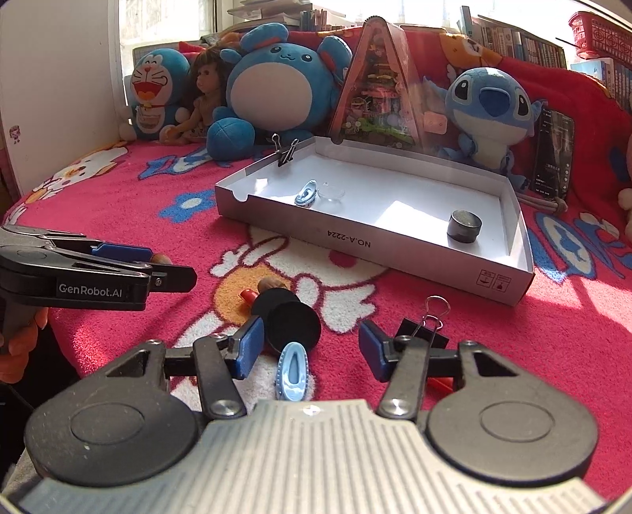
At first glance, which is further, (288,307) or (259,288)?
(259,288)

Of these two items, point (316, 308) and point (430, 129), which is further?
point (430, 129)

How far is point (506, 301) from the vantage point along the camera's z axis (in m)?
0.192

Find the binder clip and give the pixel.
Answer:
[425, 334]

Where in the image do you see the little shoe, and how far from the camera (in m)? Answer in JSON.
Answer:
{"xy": [293, 369], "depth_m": 0.145}

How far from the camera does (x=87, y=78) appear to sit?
46.5 cm

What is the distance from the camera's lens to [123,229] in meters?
0.284

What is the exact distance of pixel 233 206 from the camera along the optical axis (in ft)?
0.921

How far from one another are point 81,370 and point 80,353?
0.049 ft

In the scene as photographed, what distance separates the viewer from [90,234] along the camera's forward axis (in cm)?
28.0

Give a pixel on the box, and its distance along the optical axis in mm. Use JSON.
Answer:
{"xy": [395, 241], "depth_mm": 216}

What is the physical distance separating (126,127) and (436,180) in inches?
28.58

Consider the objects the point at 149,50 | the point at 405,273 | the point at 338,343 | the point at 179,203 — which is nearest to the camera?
the point at 338,343

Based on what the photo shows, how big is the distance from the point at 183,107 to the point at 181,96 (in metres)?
0.029

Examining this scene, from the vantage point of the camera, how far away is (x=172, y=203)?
1.072 feet

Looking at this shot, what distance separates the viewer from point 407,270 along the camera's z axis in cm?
22.5

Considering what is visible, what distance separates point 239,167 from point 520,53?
57.8 cm

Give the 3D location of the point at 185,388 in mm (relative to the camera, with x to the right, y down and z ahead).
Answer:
(-72, 77, 145)

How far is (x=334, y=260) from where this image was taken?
0.241m

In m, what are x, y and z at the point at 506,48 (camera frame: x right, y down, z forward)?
(0.380, -0.398, 0.374)
